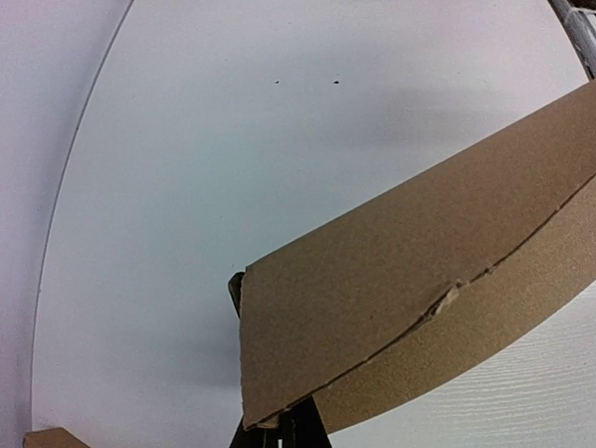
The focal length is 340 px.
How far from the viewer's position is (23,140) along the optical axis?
1.185 feet

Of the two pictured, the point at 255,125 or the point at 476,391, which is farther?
the point at 255,125

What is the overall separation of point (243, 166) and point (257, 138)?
0.034 meters

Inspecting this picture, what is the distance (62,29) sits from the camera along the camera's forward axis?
1.309 ft

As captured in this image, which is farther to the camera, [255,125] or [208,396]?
[255,125]

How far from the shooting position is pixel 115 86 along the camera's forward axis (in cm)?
43.9

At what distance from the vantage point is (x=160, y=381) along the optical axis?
0.965ft

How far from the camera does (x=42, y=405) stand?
317 mm

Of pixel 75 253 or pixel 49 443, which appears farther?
pixel 75 253

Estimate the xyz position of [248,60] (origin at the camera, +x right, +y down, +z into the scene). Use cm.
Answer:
(-6.0, -20.2, 38.4)

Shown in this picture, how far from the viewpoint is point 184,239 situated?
13.06 inches

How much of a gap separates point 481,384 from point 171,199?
1.149ft

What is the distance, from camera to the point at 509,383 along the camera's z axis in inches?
8.88

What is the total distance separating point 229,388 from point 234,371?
17 mm

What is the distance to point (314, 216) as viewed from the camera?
1.008 ft

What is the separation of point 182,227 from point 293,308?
27.4 cm

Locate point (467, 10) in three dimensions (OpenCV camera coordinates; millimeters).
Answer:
(219, -268, 336)

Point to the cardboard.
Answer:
[420, 284]
